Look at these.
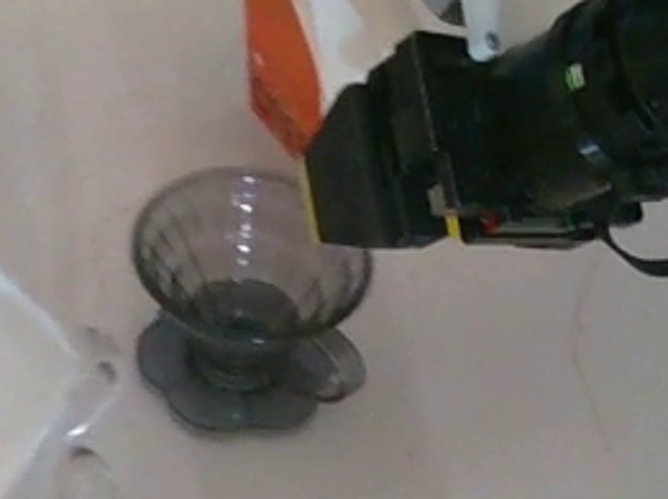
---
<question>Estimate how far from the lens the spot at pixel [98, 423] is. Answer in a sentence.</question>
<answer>The camera is separated from the spot at pixel [98, 423] by 45.5 cm.</answer>
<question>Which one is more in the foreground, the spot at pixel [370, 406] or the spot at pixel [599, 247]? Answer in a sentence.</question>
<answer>Comparing the spot at pixel [370, 406] and the spot at pixel [599, 247], the smaller distance from the camera belongs to the spot at pixel [370, 406].</answer>
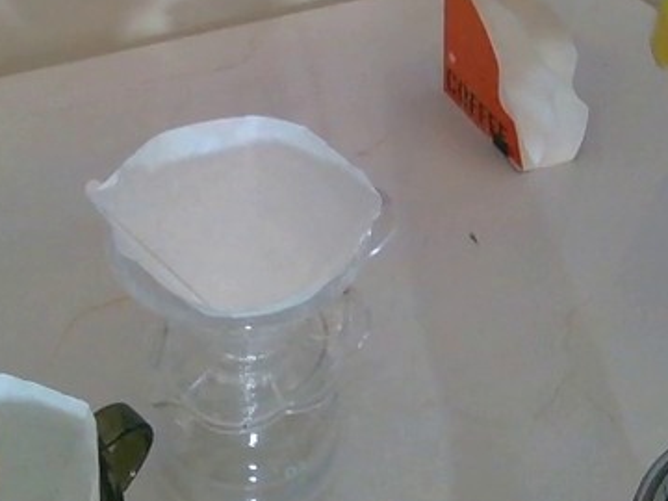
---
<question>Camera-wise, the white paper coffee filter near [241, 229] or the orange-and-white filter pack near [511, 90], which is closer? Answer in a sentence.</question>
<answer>Of the orange-and-white filter pack near [511, 90] and the white paper coffee filter near [241, 229], the one nearer the lens is the white paper coffee filter.</answer>
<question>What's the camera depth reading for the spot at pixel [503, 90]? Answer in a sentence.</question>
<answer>Along the camera's viewing axis, the spot at pixel [503, 90] is 55.8 cm out.</answer>
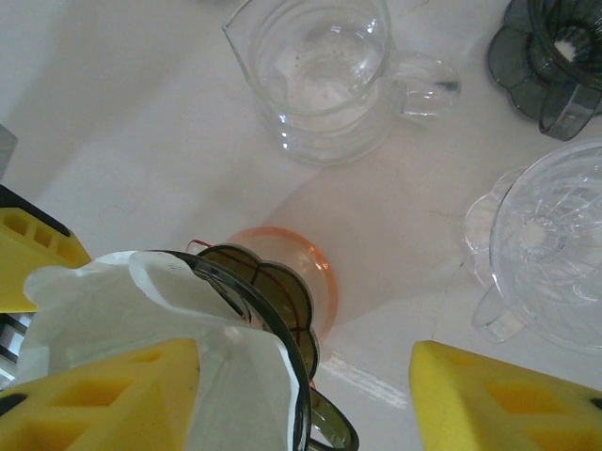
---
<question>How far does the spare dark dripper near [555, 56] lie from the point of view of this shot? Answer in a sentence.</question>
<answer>As far as I can tell, the spare dark dripper near [555, 56] is 18.0 cm from the camera.</answer>
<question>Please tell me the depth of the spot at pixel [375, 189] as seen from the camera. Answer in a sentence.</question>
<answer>Measured from the camera, the spot at pixel [375, 189] is 27.4 cm away.</answer>
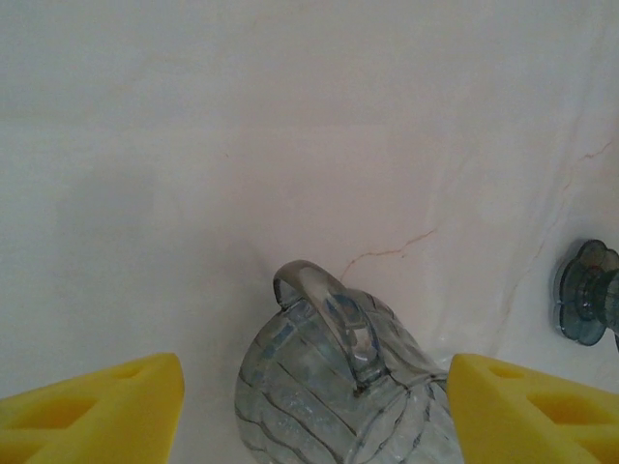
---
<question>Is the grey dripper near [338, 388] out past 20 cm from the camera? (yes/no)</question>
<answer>no</answer>
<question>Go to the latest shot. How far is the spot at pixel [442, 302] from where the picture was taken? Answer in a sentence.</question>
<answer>The estimated depth of the spot at pixel [442, 302] from the camera is 27.1 cm.</answer>
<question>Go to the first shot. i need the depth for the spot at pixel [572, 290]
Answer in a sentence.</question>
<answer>The z-distance from the camera to the spot at pixel [572, 290] is 57.7 cm.</answer>
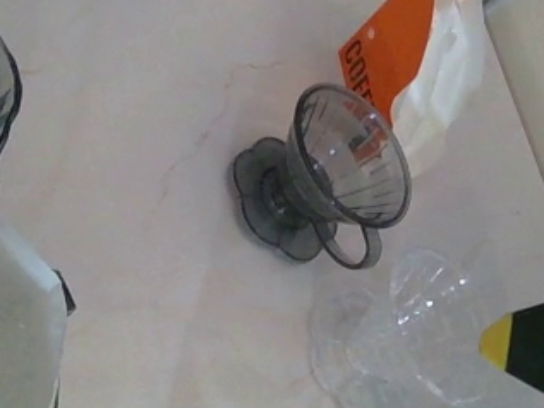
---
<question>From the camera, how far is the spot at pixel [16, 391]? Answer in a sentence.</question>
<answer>The camera is separated from the spot at pixel [16, 391] by 16.0 cm.</answer>
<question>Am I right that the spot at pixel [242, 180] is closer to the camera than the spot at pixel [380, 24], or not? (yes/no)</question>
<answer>yes</answer>
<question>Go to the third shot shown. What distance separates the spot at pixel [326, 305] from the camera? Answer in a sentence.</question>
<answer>The depth of the spot at pixel [326, 305] is 28.3 cm.</answer>
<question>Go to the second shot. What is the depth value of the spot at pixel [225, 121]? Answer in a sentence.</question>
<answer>The spot at pixel [225, 121] sits 31.6 cm from the camera.</answer>
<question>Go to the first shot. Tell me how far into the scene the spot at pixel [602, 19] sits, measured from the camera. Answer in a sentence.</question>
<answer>The spot at pixel [602, 19] is at a depth of 31.0 cm.</answer>
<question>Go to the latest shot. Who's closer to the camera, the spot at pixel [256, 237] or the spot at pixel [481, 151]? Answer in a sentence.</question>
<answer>Out of the spot at pixel [256, 237] and the spot at pixel [481, 151], closest to the camera is the spot at pixel [256, 237].</answer>
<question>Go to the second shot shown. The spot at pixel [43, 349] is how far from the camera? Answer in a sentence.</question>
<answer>The spot at pixel [43, 349] appears at a camera distance of 44.9 cm.</answer>
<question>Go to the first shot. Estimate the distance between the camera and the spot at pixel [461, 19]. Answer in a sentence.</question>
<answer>The camera sees the spot at pixel [461, 19] at a depth of 37.7 cm.</answer>
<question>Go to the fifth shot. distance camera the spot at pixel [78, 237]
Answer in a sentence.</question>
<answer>Along the camera's viewing axis, the spot at pixel [78, 237] is 37.9 cm out.</answer>
